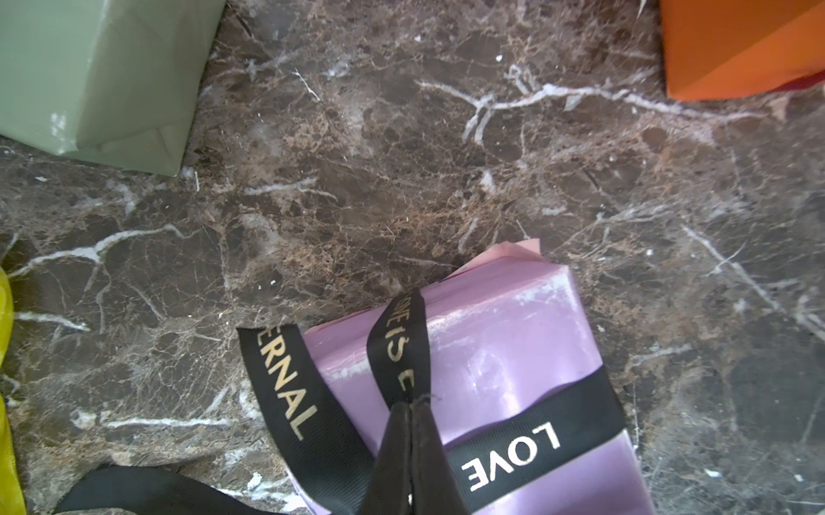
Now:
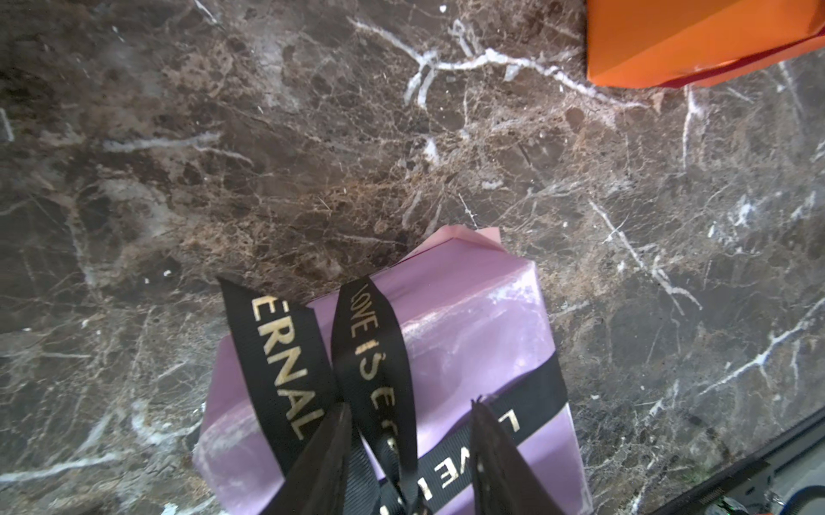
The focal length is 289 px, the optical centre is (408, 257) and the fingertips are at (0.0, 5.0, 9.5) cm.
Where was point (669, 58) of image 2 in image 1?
[781, 57]
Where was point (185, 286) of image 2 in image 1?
[284, 293]
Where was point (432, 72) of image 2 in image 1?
[489, 113]
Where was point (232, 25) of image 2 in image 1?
[329, 100]
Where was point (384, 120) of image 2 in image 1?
[443, 158]
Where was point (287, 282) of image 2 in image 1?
[356, 295]
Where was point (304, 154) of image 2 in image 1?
[375, 190]
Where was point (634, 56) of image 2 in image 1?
[725, 62]
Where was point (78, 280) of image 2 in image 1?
[220, 283]
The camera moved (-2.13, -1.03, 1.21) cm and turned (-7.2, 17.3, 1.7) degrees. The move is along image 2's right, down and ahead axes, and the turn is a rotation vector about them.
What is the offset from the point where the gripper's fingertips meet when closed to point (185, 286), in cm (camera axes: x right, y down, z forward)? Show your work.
Match in image 1: (284, 293)
Lens distortion: small
With the camera's turn undone = (284, 293) rotated by (7.2, -17.3, -1.7) degrees = (164, 266)
Parallax in x = 164 - 185 = -21 px
Pixels from centre = 164 - 408 = -244 px
Depth = (focal length × move right - pixels from centre × move ahead) / parallax = (289 × (-2.13) - (-244) × 1.21) / (-21) = (-615.57 - (-295.24)) / (-21) = -320.33 / (-21) = 15.3 cm
Right of the camera = (x - centre x) × depth / focal length = (185 - 408) × 15.3 / 289 = -11.8 cm
Down from the camera = (y - centre y) × depth / focal length = (286 - 257) × 15.3 / 289 = 1.5 cm
Offset = (right, down, depth) - fingertips = (-11.8, 1.5, 15.3) - (0.0, 5.0, 9.5) = (-11.8, -3.5, 5.8) cm
Is that point where the fingertips would close? no
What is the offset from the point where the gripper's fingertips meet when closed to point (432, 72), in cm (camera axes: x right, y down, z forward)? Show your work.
Match in image 1: (489, 113)
Lens distortion: small
With the camera's turn undone = (489, 113) rotated by (7.2, -17.3, -1.7) degrees = (397, 70)
Parallax in x = 397 - 432 = -35 px
Pixels from centre = 397 - 408 = -11 px
Depth = (focal length × move right - pixels from centre × move ahead) / parallax = (289 × (-2.13) - (-11) × 1.21) / (-35) = (-615.57 - (-13.31)) / (-35) = -602.26 / (-35) = 17.2 cm
Right of the camera ≈ 1.4 cm
Down from the camera ≈ -10.3 cm
Offset = (right, down, depth) - fingertips = (1.4, -10.3, 17.2) - (0.0, 5.0, 9.5) = (1.4, -15.3, 7.7) cm
Is that point where the fingertips would close? no
